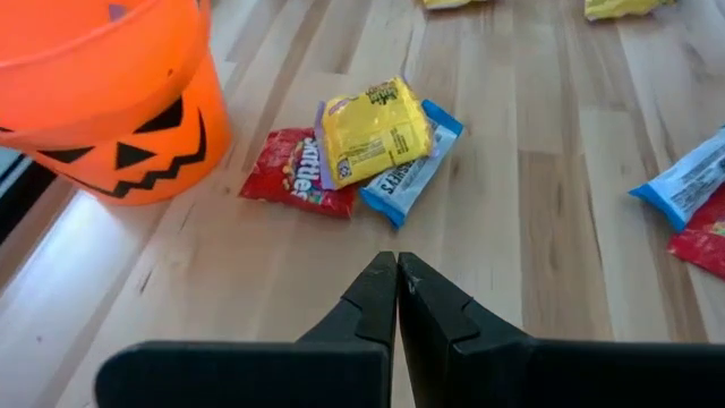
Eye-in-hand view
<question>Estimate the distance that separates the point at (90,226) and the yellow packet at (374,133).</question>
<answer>194mm</answer>
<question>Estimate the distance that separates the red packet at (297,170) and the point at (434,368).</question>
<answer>184mm</answer>
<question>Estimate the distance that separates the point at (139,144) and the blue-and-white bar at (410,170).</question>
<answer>153mm</answer>
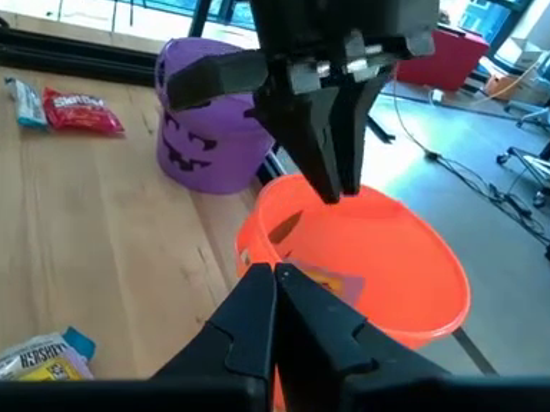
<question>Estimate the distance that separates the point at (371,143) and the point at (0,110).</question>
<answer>2688mm</answer>
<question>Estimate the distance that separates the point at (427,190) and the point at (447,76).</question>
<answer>1666mm</answer>
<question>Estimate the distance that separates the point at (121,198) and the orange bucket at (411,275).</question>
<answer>261mm</answer>
